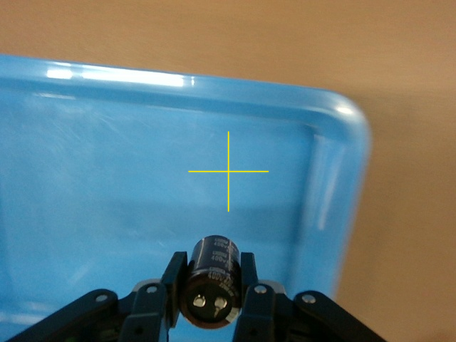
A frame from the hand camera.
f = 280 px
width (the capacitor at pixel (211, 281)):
27 mm
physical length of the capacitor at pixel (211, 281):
50 mm
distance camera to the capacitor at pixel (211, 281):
127 mm
